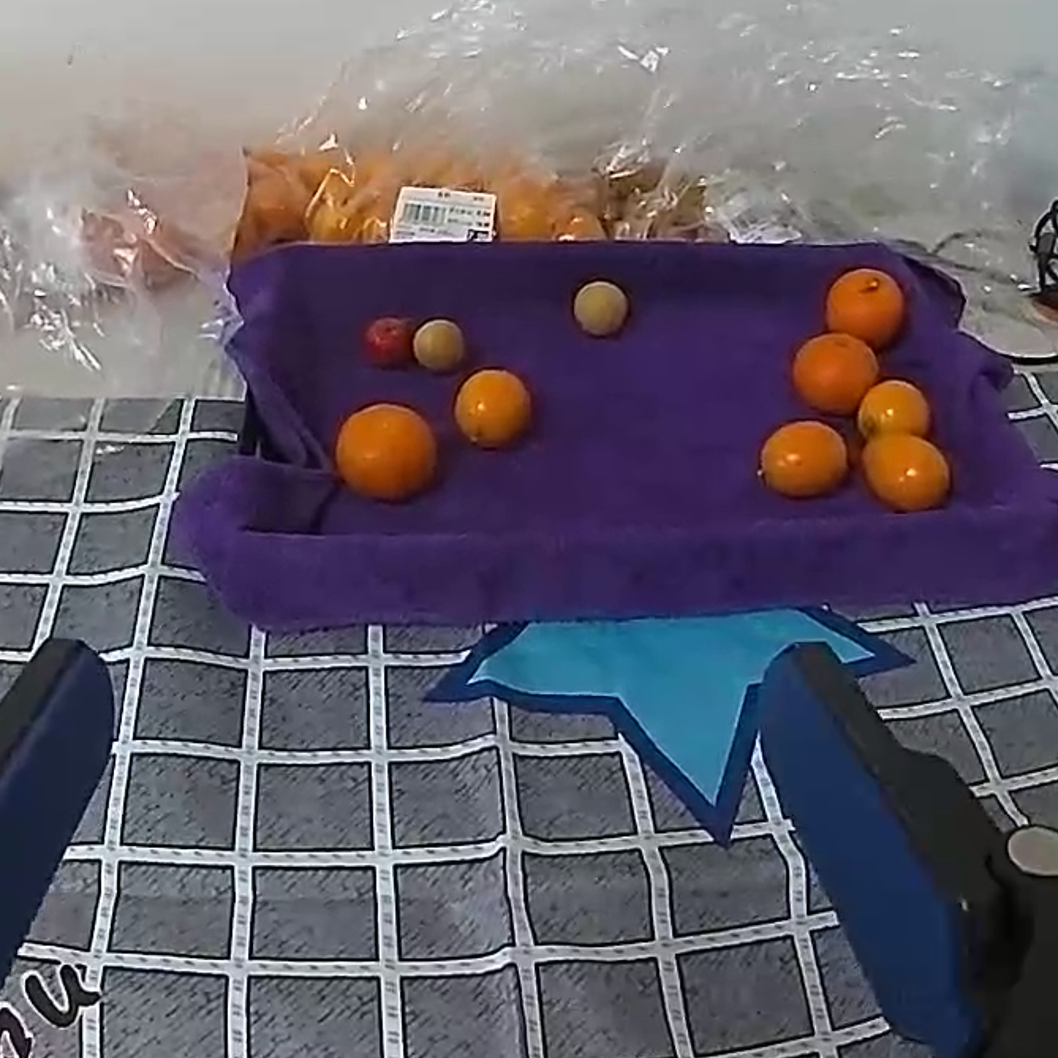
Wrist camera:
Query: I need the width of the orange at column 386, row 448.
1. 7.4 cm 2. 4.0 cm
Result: 2
